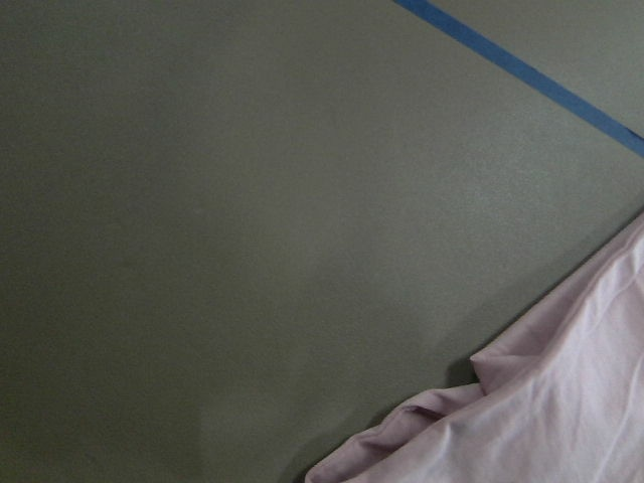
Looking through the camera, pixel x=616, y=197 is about 221 millimetres away.
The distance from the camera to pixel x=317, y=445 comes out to 174 millimetres.
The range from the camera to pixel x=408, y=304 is 191 millimetres.
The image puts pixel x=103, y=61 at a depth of 185 millimetres.
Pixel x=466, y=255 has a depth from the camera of 200 millimetres.
